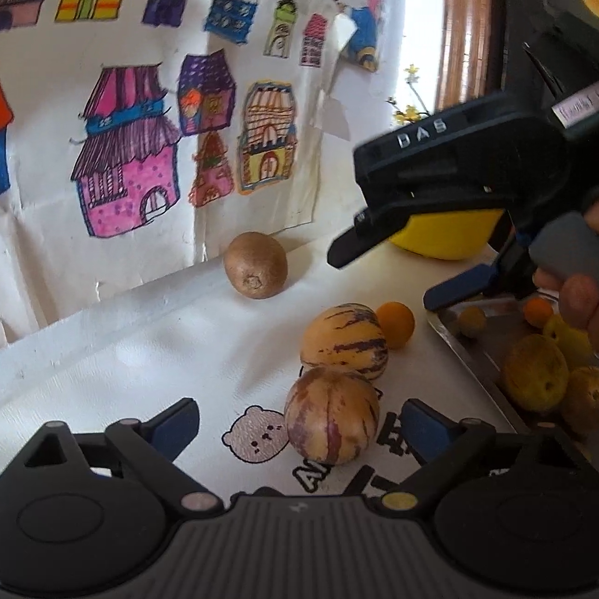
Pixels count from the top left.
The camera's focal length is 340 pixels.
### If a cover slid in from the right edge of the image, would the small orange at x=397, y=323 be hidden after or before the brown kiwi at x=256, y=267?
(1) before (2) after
1

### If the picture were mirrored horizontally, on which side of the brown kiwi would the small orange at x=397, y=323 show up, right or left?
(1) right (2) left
2

